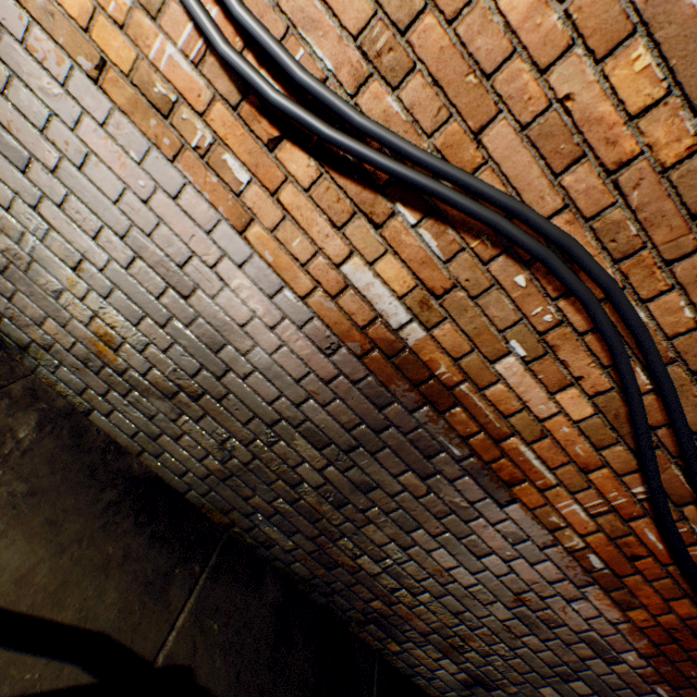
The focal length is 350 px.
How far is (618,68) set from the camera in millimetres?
816

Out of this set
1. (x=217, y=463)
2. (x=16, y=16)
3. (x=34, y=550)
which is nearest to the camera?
(x=16, y=16)

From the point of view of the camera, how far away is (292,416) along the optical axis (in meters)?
1.54

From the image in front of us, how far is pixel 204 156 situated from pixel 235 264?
1.16 ft

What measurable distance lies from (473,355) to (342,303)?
0.51 metres

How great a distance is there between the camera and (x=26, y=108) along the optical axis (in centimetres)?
118

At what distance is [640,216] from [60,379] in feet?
7.71

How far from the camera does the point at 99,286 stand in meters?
1.43

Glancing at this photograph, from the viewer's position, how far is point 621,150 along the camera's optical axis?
89 cm

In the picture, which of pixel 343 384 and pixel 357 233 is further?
pixel 343 384

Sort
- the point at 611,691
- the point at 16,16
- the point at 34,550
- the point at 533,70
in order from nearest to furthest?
the point at 533,70
the point at 16,16
the point at 34,550
the point at 611,691

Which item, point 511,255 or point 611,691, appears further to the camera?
point 611,691

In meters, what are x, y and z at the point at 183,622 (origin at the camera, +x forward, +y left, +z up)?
(1.53, 0.73, -1.21)

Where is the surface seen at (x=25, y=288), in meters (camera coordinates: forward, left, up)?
(1.49, 1.38, 0.26)

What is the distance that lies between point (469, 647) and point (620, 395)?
1771 millimetres

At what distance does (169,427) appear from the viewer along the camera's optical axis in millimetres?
1686

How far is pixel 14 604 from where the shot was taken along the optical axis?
121 cm

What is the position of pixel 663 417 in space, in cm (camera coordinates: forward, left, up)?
(121, -109, -24)

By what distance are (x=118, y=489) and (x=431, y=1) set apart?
84.8 inches

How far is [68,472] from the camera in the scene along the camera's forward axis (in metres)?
1.55

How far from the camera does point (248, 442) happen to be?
5.40ft

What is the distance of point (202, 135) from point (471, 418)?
1382mm

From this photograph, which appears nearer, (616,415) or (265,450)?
(616,415)
